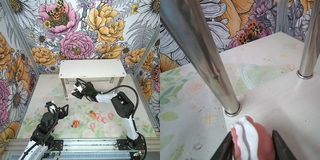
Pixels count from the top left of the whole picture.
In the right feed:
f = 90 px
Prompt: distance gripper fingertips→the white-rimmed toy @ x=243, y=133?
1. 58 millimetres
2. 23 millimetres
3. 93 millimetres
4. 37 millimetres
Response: 2

